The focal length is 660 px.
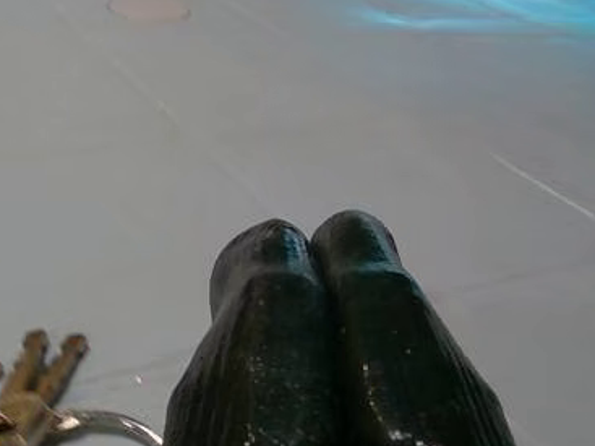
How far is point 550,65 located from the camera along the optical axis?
440 millimetres

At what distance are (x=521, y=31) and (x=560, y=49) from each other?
0.035m

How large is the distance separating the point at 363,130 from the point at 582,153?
0.352ft

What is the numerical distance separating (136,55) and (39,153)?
115 millimetres

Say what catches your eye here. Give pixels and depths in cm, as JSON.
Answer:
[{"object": "keys", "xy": [4, 424], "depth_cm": 13.6}]

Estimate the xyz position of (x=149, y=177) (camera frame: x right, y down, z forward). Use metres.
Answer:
(-0.054, -0.017, 0.238)

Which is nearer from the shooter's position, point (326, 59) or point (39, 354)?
point (39, 354)

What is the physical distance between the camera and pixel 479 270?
224 millimetres

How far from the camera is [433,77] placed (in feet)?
1.252

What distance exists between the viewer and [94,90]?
29.5cm

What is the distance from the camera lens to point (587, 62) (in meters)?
0.463

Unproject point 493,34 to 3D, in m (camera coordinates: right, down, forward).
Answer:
(0.139, -0.134, 0.479)

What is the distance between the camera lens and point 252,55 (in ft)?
1.191

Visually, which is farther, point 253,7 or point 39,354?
point 253,7

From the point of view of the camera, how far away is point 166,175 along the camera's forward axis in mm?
241

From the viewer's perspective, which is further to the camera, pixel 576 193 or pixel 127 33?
pixel 127 33

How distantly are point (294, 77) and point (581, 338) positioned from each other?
0.201 meters

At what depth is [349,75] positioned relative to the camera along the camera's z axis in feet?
1.187
